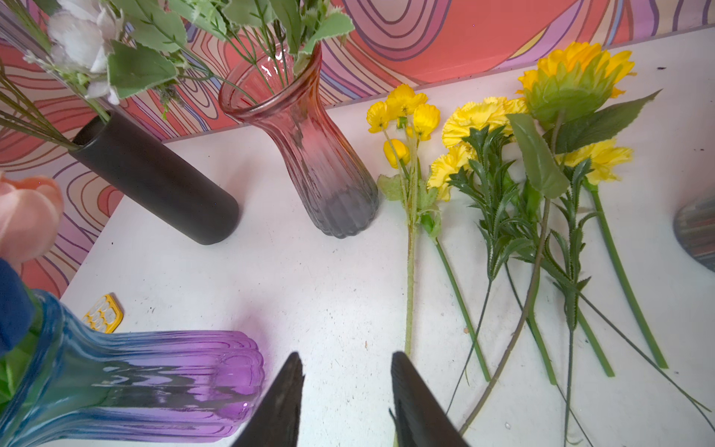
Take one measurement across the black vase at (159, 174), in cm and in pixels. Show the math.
Actual size ≈ 8.3 cm
Edges: (139, 204), (175, 154)
Size in the image = √((175 − 139)² + (204 − 154)²) = 62 px
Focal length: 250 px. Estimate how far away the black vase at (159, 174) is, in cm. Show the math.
Distance = focal length × actual size / size in the image = 250 × 8.3 / 62 = 33.5 cm
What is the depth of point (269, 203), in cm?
45.5
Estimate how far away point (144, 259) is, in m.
0.50
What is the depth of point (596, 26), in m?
0.37
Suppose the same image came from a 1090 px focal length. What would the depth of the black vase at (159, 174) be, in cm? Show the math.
Distance = focal length × actual size / size in the image = 1090 × 8.3 / 62 = 145.9 cm
